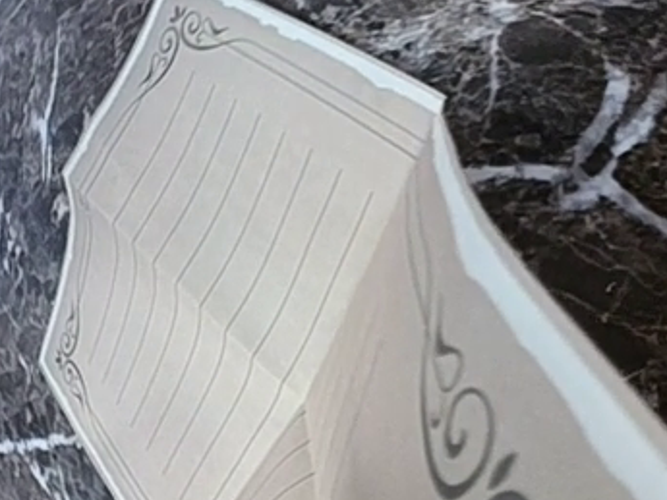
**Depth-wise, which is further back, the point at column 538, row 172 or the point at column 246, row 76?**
The point at column 246, row 76.

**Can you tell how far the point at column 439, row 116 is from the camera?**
~0.152 m.

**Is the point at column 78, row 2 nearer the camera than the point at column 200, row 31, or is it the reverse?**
The point at column 200, row 31.

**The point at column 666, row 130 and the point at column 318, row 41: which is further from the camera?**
The point at column 318, row 41.

